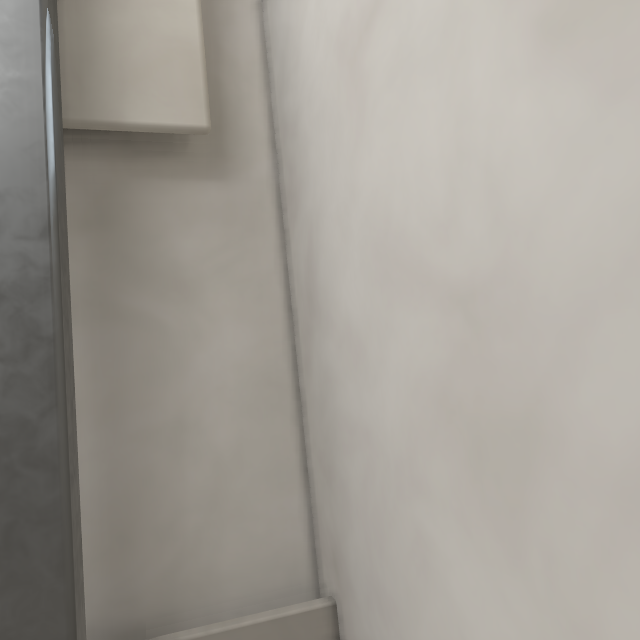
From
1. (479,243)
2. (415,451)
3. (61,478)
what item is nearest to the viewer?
(479,243)

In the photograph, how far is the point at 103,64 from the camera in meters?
1.467

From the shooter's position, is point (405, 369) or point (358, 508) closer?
point (405, 369)

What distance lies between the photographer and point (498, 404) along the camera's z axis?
2.347 ft

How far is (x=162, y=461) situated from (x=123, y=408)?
185 millimetres

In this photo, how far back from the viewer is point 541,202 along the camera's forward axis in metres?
0.617

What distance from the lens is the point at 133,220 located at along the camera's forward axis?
1.575 m

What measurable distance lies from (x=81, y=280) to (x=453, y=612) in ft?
4.085

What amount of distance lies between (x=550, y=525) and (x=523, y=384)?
0.168m

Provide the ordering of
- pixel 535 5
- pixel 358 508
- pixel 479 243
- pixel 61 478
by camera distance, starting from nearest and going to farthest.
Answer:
pixel 535 5, pixel 479 243, pixel 61 478, pixel 358 508

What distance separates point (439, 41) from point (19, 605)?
125.8 cm

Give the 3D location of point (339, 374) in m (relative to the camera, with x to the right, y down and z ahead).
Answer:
(0.048, 0.133, 1.301)

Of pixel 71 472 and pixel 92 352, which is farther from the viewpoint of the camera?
pixel 92 352

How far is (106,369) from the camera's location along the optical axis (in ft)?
4.892

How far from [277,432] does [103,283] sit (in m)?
0.667

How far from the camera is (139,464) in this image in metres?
1.480

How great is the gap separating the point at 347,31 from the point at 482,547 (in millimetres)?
1019

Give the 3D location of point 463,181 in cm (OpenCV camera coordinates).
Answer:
(20.5, -19.8, 76.1)

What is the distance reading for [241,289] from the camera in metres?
1.642

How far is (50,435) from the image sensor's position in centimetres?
109.6

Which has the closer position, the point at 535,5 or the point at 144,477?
the point at 535,5

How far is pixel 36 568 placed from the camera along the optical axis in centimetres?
105.4

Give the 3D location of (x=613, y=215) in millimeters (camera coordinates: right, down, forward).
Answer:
(289, -103, 524)
